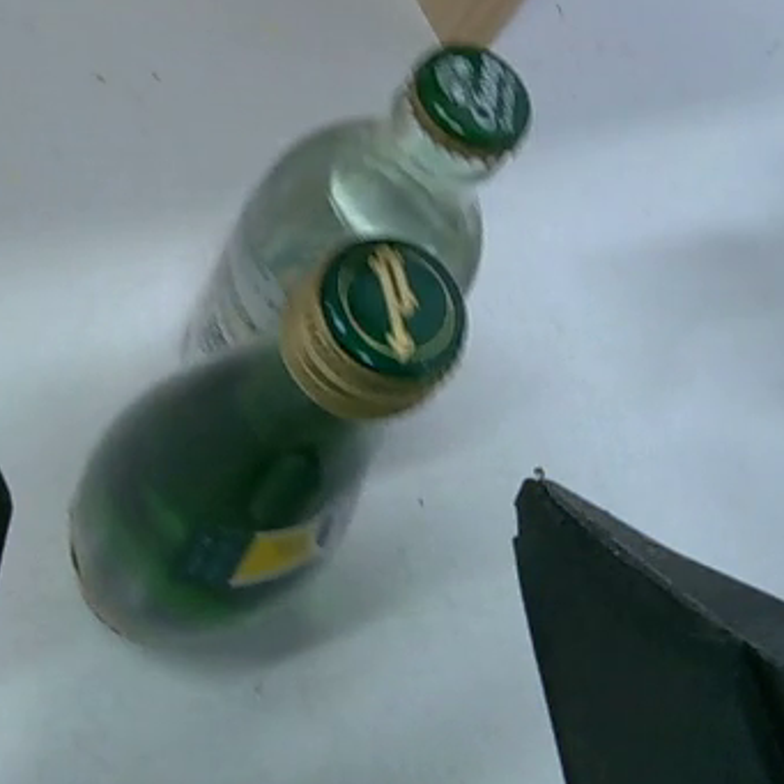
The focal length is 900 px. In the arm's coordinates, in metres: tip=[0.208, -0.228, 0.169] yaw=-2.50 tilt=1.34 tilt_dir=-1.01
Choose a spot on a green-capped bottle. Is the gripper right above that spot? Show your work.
Green-capped bottle: at (217, 490)
Going straight down, the gripper lands at: (173, 572)
Error right in the image ≈ 0.002 m
Error up in the image ≈ 0.011 m
Image right, in the arm's axes = (cos(yaw), sin(yaw)) = (cos(-2.50), sin(-2.50)) = (-0.801, -0.598)
Image up, in the arm's axes = (-sin(yaw), cos(yaw)) = (0.598, -0.801)
Move = error right · image right + error up · image up = 0.002 · (-0.801, -0.598) + 0.011 · (0.598, -0.801) = (0.005, -0.010) m
New position = tip + move = (0.208, -0.228) + (0.005, -0.010) = (0.213, -0.238) m
Length of the move = √(0.005² + (-0.010)²) = 0.011 m
Lined up (within 0.02 m)? 0.011 < 0.02, so yes
